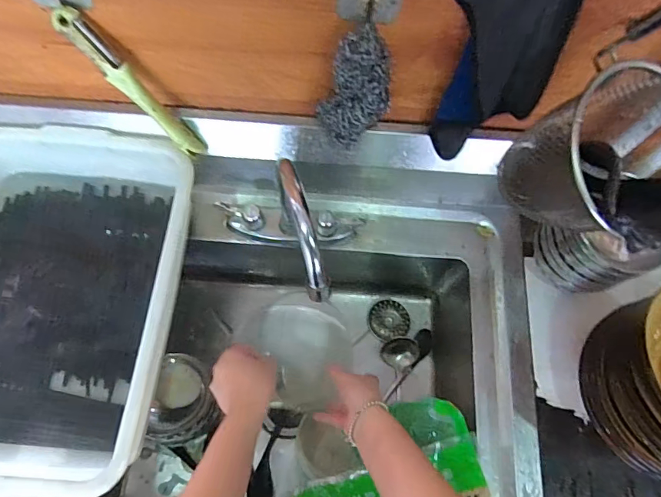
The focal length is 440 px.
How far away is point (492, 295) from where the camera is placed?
605 mm

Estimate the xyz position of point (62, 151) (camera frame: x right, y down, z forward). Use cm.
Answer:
(-34.0, -12.1, 57.5)

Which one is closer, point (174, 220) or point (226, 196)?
point (174, 220)

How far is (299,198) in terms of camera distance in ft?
1.34

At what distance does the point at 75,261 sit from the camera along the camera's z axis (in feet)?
1.90

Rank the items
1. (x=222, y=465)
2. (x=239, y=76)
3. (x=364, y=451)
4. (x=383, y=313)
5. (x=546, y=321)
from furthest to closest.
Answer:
1. (x=383, y=313)
2. (x=546, y=321)
3. (x=239, y=76)
4. (x=364, y=451)
5. (x=222, y=465)

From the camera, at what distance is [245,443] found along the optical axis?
1.440 feet

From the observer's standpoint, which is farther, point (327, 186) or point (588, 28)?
point (327, 186)

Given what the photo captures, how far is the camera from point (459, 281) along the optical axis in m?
0.65

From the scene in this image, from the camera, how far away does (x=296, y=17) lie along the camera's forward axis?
1.506 ft

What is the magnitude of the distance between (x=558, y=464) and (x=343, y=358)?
308 mm

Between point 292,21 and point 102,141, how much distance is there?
0.919 feet

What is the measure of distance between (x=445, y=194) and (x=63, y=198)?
534 mm

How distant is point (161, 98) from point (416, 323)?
0.52 metres

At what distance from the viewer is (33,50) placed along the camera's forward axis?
489 mm

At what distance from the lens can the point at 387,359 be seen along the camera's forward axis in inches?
28.96

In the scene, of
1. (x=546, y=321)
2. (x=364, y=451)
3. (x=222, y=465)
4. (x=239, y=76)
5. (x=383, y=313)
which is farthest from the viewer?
(x=383, y=313)

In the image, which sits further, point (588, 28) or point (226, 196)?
point (226, 196)

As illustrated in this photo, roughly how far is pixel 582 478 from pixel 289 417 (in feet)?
1.40

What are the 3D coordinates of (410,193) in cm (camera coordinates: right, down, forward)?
(11.8, -7.8, 65.7)

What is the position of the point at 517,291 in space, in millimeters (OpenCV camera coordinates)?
(255, 59, 603)

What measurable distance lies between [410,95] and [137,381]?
43.0 cm

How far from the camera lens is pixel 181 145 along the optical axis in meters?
0.53
